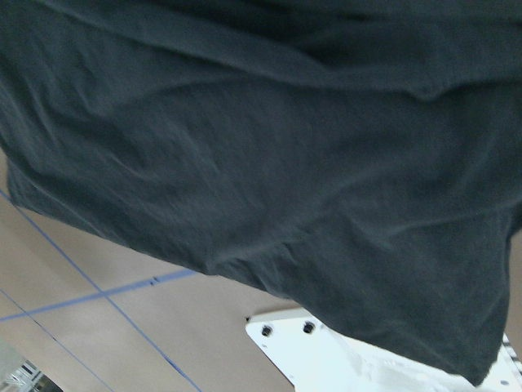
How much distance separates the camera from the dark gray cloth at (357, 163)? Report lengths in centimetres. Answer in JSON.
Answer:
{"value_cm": 26.8}
